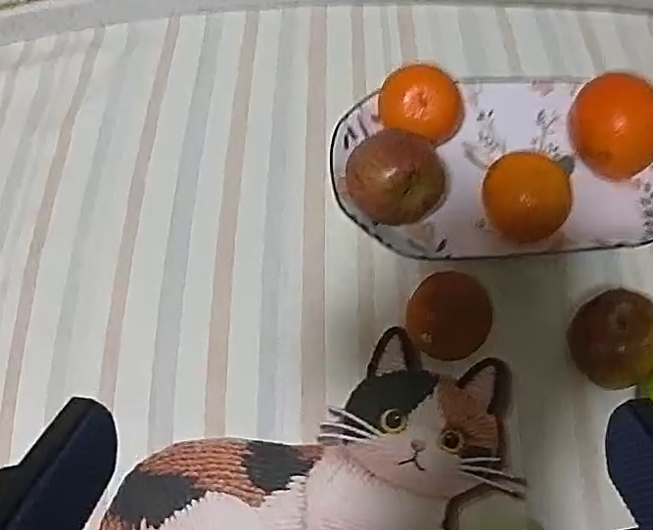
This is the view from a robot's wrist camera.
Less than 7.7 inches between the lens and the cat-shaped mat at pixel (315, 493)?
nope

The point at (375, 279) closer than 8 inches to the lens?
nope

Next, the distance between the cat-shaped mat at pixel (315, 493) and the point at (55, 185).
12.7 inches

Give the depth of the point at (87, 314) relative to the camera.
16.3 inches

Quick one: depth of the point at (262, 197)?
17.6 inches

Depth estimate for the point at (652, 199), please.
16.2 inches

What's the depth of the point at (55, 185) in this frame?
18.3 inches

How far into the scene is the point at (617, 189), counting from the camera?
16.6 inches

